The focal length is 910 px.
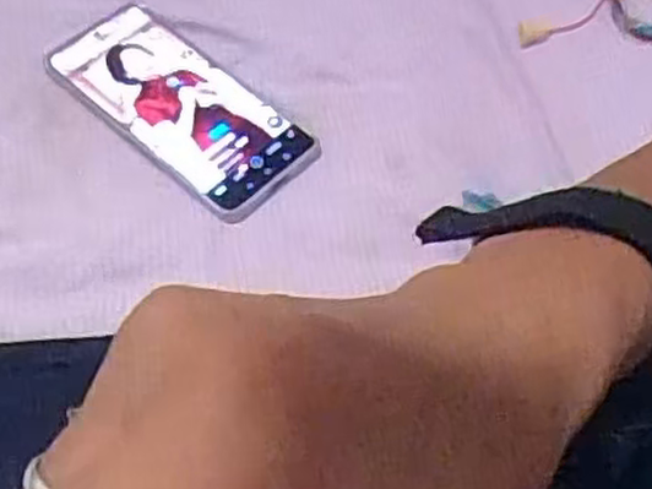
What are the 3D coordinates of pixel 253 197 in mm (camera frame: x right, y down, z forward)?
(-41, -26, 516)

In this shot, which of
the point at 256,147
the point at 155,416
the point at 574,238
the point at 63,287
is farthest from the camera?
the point at 256,147

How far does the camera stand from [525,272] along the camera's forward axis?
0.684 ft

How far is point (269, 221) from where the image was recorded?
1.683 feet

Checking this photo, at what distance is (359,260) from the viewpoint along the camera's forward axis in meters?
0.503

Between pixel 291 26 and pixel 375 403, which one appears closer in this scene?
pixel 375 403

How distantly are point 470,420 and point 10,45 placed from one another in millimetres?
481

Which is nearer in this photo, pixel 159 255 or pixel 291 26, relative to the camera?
pixel 159 255

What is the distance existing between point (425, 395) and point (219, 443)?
0.124ft

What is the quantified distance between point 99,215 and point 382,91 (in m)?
0.192

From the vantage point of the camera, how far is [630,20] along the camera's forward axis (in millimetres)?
605

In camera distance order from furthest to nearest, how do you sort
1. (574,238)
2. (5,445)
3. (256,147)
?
(256,147)
(5,445)
(574,238)

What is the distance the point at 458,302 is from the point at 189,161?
36.1 cm

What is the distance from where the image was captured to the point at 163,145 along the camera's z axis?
1.734 ft

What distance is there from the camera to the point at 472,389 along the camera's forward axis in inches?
6.25

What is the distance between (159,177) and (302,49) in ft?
0.426

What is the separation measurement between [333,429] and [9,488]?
0.243 metres

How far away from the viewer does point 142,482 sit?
0.132 metres

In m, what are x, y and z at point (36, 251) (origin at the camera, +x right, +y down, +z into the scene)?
(-0.152, 0.004, 0.479)

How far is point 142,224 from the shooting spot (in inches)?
19.61

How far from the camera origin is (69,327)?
468mm

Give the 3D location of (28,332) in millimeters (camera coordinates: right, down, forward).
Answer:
(-152, 45, 466)

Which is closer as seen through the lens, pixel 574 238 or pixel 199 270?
pixel 574 238
